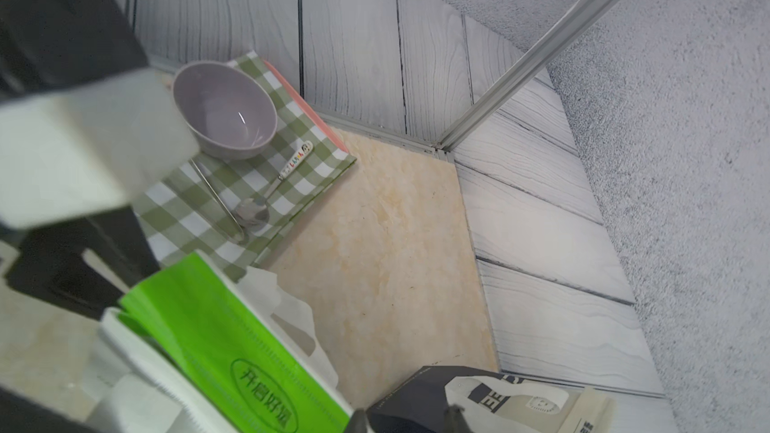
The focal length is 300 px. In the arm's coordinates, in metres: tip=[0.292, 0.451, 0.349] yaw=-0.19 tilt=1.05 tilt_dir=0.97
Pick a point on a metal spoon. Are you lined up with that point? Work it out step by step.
Metal spoon: at (250, 211)
Spot straight below the gripper: (240, 403)
Gap right in the image ~ -0.040 m (measured in the arm's xy plane; from this camera angle, the point appears right of the landing spot)
Gap up in the image ~ 0.204 m
Image right, in the arm's axes = (cos(yaw), sin(yaw)) = (cos(-0.19), sin(-0.19)) = (0.982, -0.189)
Image up, in the arm's axes = (-sin(yaw), cos(yaw)) = (0.189, 0.982)
Move = gap right * image right + gap up * image up = -0.040 * (0.982, -0.189) + 0.204 * (0.189, 0.982) = (-0.001, 0.208) m
Target = tip + move = (0.292, 0.451) + (-0.001, 0.208) = (0.291, 0.659) m
Length of the move = sqrt((-0.001)**2 + 0.208**2) = 0.208 m
Lined up (within 0.02 m)? 0.208 >= 0.02, so no
